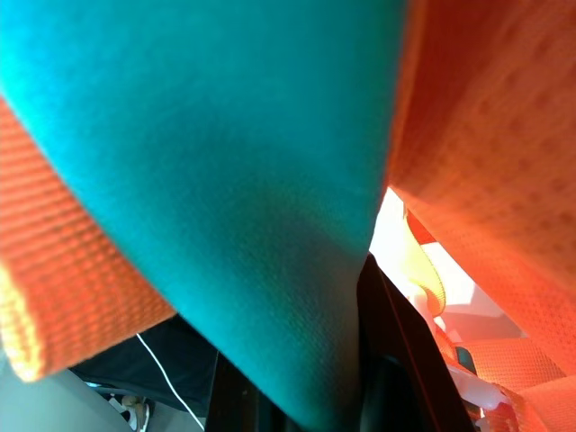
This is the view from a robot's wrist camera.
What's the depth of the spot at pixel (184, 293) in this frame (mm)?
54 mm
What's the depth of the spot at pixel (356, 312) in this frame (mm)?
64 mm
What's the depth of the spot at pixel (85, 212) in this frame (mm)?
55 mm
